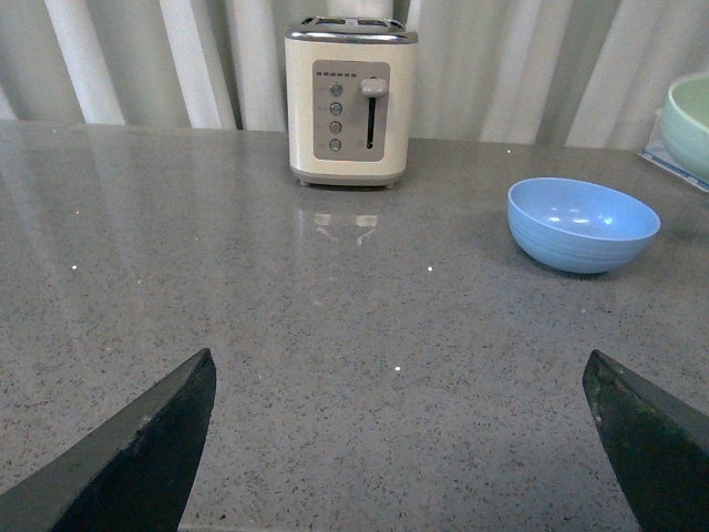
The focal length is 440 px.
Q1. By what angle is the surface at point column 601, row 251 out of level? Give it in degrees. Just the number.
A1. 74

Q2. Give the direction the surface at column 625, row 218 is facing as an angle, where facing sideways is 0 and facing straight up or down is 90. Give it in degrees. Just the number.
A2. 25

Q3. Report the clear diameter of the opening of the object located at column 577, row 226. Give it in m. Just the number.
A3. 0.13

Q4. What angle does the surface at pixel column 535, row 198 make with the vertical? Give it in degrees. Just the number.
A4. 22

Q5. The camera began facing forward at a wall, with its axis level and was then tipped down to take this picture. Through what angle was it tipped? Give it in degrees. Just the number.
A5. 31

